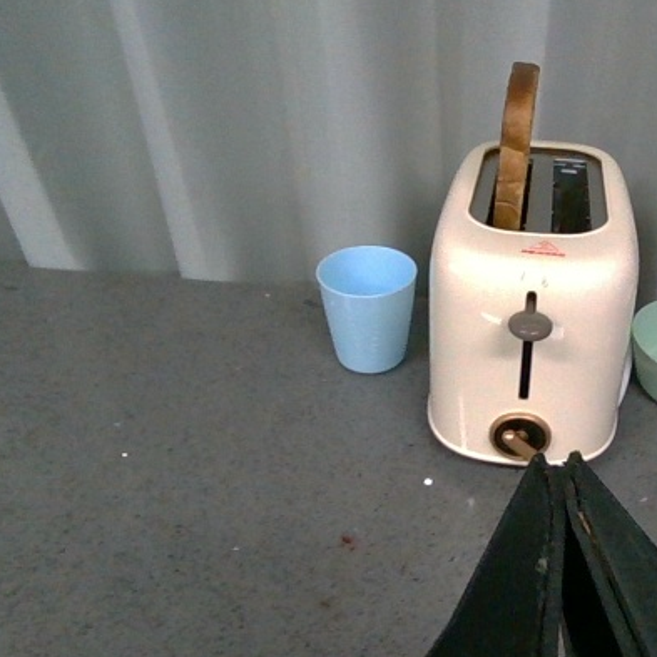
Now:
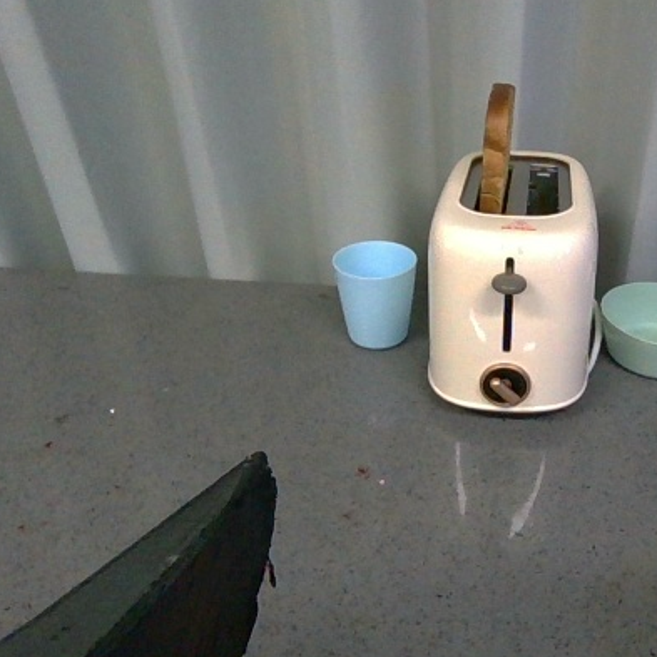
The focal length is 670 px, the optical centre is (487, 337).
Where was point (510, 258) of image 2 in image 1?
[532, 292]
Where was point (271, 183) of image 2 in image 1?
[248, 171]
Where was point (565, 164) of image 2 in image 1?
[596, 161]
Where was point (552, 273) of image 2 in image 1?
[582, 309]
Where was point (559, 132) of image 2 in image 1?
[586, 119]
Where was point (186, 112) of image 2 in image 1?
[144, 89]
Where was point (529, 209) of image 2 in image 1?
[553, 219]
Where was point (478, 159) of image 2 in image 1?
[493, 153]
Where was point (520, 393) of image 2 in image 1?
[538, 446]
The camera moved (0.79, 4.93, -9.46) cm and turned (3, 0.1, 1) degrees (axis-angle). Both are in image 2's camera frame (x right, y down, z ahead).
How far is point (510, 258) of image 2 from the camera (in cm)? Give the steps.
Same point in image 1: (532, 292)
Lens distortion: small
With the camera's turn undone = (532, 292) rotated by (-3, -0.1, -1) degrees = (530, 326)
Shift in y = 326 - 258 = 68 px
Pixels from centre = 326 - 337 = -11 px
Depth = (focal length * move down - pixels from centre * move ahead) / shift = (670 * 4.93 - (-11) * (-9.46)) / 68 = (3303.1 - 104.06) / 68 = 3199.04 / 68 = 47.0 cm
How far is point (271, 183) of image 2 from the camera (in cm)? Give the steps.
Same point in image 1: (248, 171)
Lens distortion: small
With the camera's turn undone = (248, 171) rotated by (-3, -0.1, -1) degrees = (247, 212)
Shift in y = 212 - 183 = 29 px
Pixels from centre = 212 - 337 = -125 px
Depth = (focal length * move down - pixels from centre * move ahead) / shift = (670 * 4.93 - (-125) * (-9.46)) / 29 = (3303.1 - 1182.5) / 29 = 2120.6 / 29 = 73.1 cm
